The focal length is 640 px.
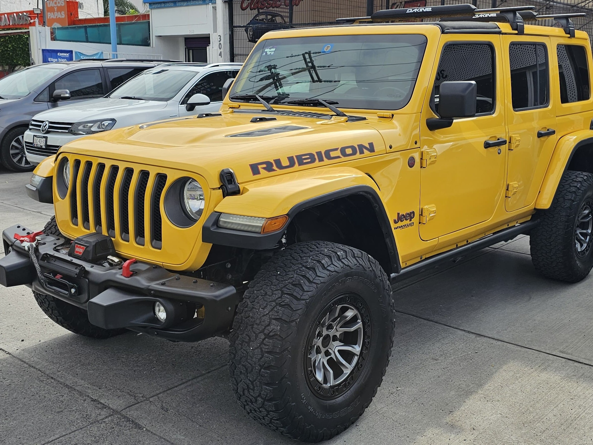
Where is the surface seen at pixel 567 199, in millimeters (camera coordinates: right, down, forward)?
(2148, -184, 5084)

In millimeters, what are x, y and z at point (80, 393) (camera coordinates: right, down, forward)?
(-1197, 945, 3577)

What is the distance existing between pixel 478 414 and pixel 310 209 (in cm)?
138

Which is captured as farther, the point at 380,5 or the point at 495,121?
the point at 380,5

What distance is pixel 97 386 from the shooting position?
366cm

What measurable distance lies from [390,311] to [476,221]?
1364 millimetres

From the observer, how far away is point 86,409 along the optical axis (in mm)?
3398

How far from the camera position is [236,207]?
285 centimetres

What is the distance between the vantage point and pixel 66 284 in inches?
127

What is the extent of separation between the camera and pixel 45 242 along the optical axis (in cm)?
354

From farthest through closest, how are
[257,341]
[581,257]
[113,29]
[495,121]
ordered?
[113,29] → [581,257] → [495,121] → [257,341]

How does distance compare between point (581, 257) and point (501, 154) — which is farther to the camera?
point (581, 257)

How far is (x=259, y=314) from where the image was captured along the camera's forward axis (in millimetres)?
2842

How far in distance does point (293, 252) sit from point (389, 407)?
1.06 metres

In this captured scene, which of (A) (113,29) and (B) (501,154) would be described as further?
(A) (113,29)

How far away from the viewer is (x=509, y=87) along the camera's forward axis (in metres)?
4.56

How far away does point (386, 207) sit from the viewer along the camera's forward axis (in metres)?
3.57

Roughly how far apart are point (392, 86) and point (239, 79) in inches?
51.5

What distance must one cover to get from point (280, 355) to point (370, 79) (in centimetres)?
199

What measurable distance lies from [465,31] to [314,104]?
1.11 metres

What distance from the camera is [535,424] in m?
3.26

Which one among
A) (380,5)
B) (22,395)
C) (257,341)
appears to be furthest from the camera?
(380,5)

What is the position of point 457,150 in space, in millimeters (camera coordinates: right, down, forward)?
(1014, -454, 4056)
